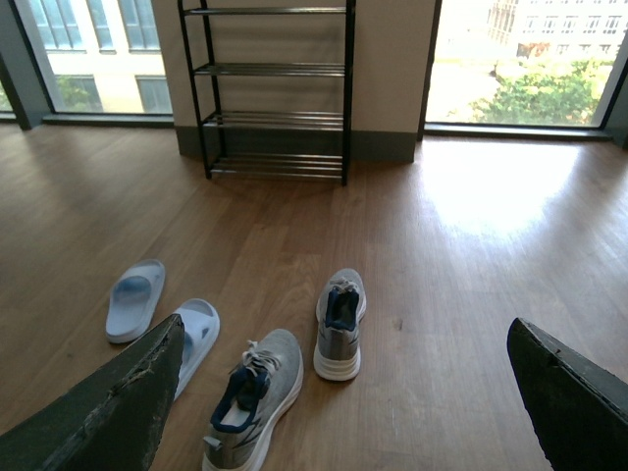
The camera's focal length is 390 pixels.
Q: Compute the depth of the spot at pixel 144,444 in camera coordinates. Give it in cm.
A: 8.1 centimetres
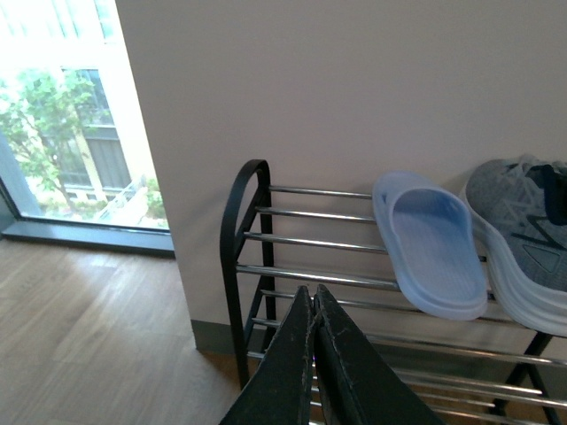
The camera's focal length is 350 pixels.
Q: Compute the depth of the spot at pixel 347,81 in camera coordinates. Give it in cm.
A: 46.8 centimetres
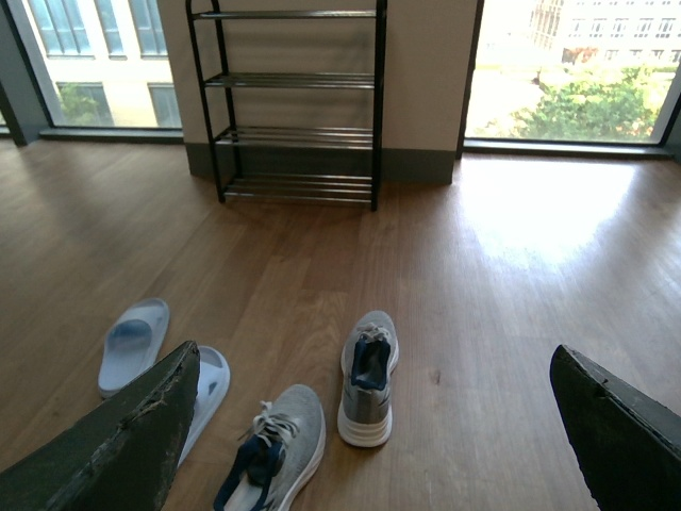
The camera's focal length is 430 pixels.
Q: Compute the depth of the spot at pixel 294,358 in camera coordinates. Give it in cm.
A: 78.4 centimetres
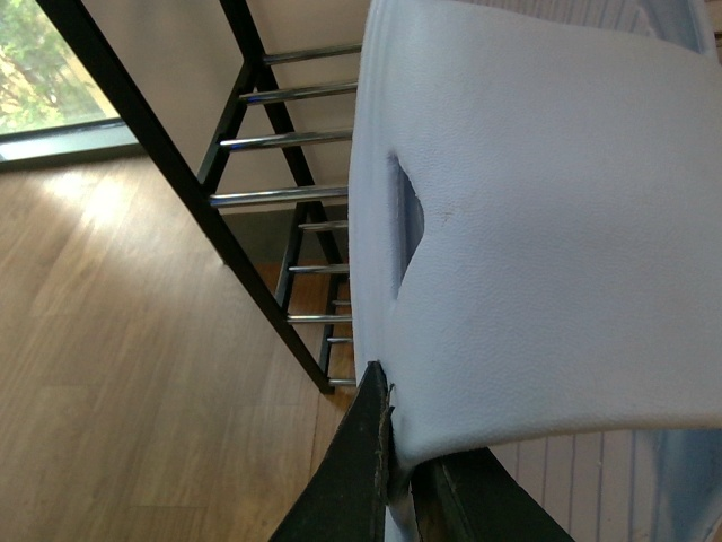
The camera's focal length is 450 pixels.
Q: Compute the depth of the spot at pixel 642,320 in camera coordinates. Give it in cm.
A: 6.2 centimetres
